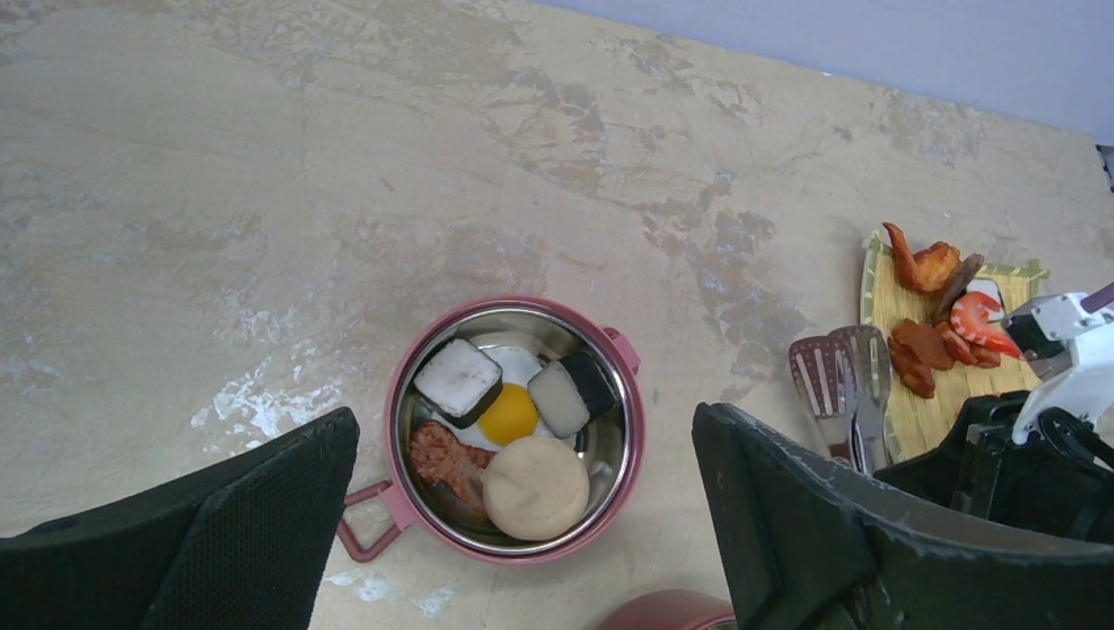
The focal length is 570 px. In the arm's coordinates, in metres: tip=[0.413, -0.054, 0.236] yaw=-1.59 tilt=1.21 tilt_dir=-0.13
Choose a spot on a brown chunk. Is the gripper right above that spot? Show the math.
Brown chunk: pixel (914, 335)
Going straight down, the gripper lands at: (450, 472)
Error right in the image ≈ 0.378 m
Error up in the image ≈ 0.123 m
Image right, in the arm's axes = (cos(yaw), sin(yaw)) = (cos(-1.59), sin(-1.59)) = (-0.019, -1.000)
Image up, in the arm's axes = (-sin(yaw), cos(yaw)) = (1.000, -0.019)
Move = error right · image right + error up · image up = 0.378 · (-0.019, -1.000) + 0.123 · (1.000, -0.019) = (0.116, -0.380) m
New position = tip + move = (0.413, -0.054) + (0.116, -0.380) = (0.529, -0.434) m
Length of the move = √(0.116² + (-0.380)²) = 0.397 m
Lined up (within 0.02 m)? 0.397 ≥ 0.02, so no
